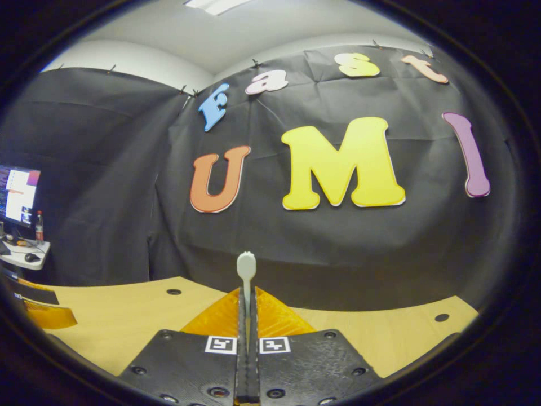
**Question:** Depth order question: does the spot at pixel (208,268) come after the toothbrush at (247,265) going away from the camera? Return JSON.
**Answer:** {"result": true}

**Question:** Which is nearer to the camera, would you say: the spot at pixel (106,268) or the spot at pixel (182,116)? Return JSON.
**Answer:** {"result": "spot at pixel (106,268)"}

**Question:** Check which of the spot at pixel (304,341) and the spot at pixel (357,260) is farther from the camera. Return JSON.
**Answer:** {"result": "spot at pixel (357,260)"}

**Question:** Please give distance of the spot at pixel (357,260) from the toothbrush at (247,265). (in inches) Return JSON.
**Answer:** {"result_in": 14.1}

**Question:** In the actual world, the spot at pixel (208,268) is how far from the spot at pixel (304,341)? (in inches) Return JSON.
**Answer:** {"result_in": 25.0}

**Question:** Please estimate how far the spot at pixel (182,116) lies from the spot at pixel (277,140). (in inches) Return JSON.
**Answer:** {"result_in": 35.5}

